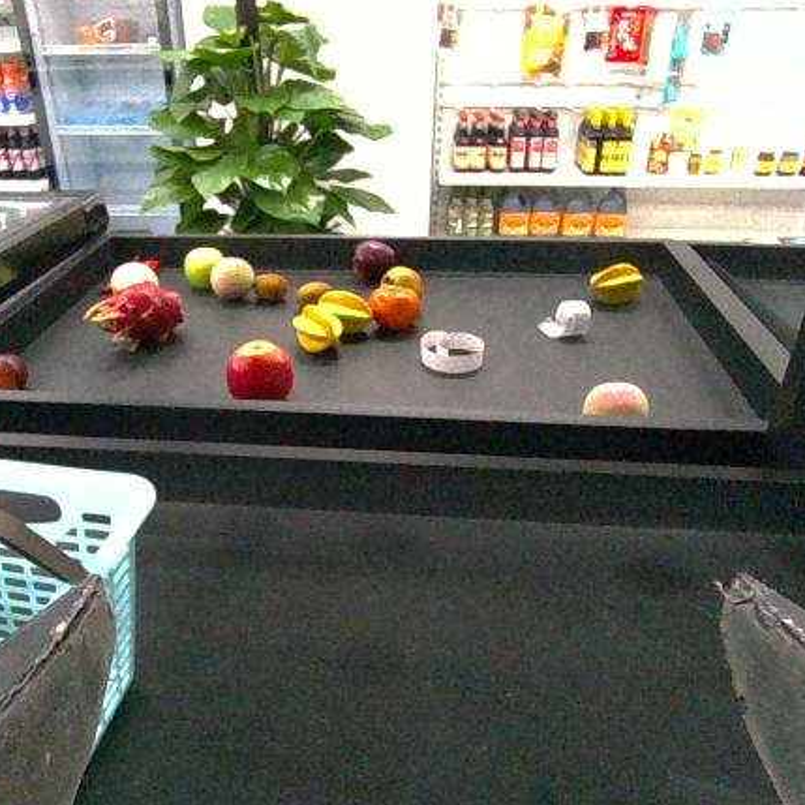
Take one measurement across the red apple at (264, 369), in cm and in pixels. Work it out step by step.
Actual size ≈ 8.9 cm
Edge pixels: (227, 369), (291, 369)
Size in the image = 291 - 227 = 64 px
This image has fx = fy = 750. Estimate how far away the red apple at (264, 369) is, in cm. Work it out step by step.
Distance = focal length * actual size / size in the image = 750 * 8.9 / 64 = 104.3 cm
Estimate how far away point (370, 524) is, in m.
0.831
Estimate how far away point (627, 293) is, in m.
1.355
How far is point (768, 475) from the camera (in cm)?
79.6
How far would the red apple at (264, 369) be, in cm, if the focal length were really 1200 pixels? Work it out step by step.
Distance = focal length * actual size / size in the image = 1200 * 8.9 / 64 = 166.9 cm
